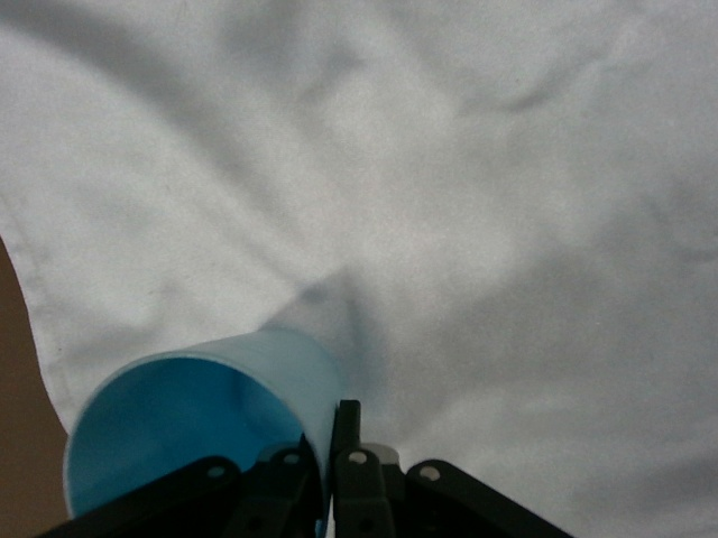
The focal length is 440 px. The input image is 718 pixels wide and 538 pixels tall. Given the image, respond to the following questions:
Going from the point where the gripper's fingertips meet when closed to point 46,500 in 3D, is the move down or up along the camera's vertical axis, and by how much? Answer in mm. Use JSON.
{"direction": "down", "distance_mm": 50}

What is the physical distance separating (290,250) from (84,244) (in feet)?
0.324

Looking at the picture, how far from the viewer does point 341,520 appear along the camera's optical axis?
0.284 feet

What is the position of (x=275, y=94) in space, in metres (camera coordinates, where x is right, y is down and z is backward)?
(-0.038, -0.079, -0.190)

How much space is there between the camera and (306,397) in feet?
0.441

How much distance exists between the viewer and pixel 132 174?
198 mm

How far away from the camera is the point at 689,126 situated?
0.175 m

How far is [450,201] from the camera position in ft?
0.608

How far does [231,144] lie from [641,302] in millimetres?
188

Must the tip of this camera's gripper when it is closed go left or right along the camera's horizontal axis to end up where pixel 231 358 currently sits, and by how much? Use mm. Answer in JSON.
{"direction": "left", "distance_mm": 28}

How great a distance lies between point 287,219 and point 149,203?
6.5cm

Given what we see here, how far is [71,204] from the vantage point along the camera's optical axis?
0.202m

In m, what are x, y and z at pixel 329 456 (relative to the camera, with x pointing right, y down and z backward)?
(-0.010, 0.054, -0.128)

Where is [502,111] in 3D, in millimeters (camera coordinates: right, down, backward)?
(59, -68, -182)

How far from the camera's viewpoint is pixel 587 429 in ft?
0.595

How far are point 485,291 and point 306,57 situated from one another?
0.418 feet

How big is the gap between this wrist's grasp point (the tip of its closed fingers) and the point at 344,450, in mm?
43

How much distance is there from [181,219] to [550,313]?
0.549 ft

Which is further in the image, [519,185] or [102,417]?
[519,185]

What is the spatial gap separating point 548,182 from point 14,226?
246mm

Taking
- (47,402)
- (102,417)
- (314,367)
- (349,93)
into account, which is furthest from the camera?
(47,402)

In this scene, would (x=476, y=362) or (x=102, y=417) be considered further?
(x=476, y=362)

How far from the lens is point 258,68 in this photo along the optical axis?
190mm

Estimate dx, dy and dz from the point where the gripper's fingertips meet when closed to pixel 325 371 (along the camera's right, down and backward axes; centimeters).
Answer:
(-0.4, -2.3, -1.0)

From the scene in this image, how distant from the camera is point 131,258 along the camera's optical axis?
0.658ft

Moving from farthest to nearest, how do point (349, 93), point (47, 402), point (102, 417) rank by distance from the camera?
point (47, 402), point (349, 93), point (102, 417)

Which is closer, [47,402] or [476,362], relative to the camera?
[476,362]
